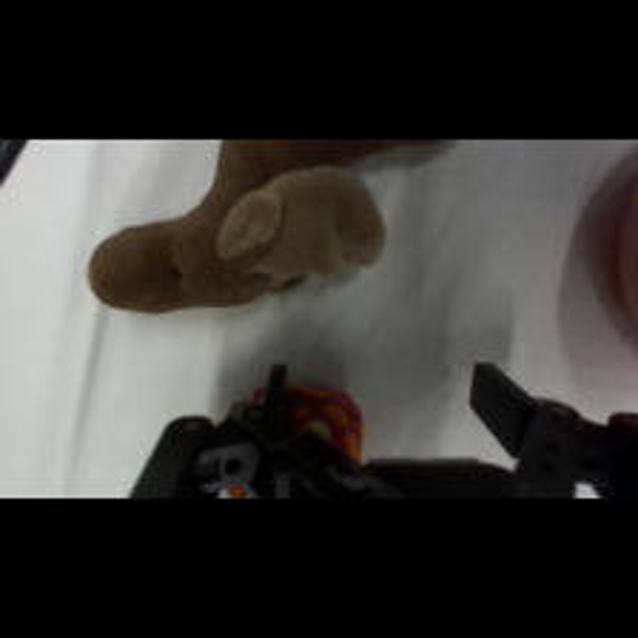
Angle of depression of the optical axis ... 84 degrees
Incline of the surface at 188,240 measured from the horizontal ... 22 degrees
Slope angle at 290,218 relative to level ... 22 degrees
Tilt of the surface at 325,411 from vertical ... 49 degrees
